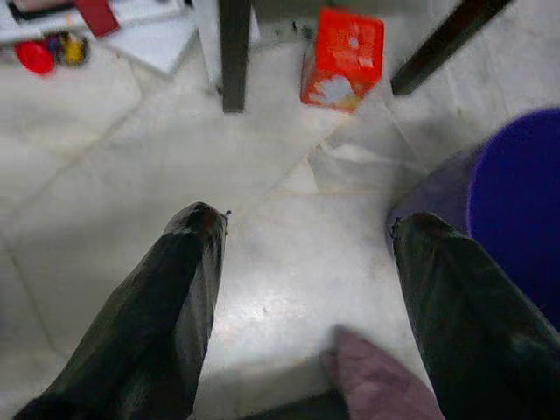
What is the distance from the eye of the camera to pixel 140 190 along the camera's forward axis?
62.2 centimetres

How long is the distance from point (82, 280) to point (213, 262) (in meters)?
0.61

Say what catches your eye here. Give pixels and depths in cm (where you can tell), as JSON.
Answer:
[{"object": "purple bucket", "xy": [515, 210]}, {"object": "stool leg", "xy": [234, 52], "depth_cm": 47.0}, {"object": "red box", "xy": [342, 59], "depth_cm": 57.7}]

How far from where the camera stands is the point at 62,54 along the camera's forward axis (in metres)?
0.61

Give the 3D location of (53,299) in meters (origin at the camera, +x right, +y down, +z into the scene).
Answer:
(-0.372, 0.150, 0.585)

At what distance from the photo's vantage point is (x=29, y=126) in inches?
23.77

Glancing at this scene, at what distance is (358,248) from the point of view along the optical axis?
2.207 ft

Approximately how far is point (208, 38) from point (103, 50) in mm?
197

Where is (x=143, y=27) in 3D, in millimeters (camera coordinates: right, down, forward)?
(-240, -317, 620)

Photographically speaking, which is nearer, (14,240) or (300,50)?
(14,240)

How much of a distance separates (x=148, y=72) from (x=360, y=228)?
1.598 feet

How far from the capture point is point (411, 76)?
25.84 inches

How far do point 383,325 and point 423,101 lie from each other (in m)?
0.45

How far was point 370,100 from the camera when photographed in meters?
0.71

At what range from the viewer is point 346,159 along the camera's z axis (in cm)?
68.8

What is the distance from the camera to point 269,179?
0.66 metres
